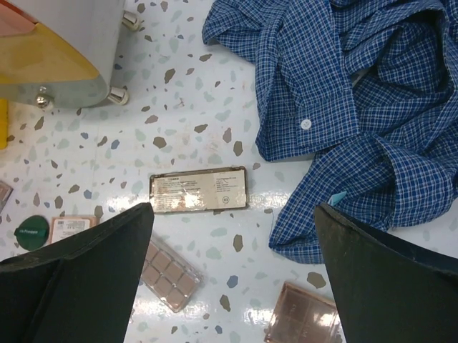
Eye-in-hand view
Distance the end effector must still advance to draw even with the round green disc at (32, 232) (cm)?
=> Approx. 11.0 cm.
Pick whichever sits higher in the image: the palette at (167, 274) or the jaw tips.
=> The jaw tips are higher in the image.
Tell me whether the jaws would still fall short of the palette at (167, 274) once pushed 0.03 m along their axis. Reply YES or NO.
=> YES.
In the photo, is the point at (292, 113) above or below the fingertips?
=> In the photo, the point at (292, 113) is above the fingertips.
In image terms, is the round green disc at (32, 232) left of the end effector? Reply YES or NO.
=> YES.
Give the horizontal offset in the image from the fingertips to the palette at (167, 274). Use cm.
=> Around 8.0 cm to the left.
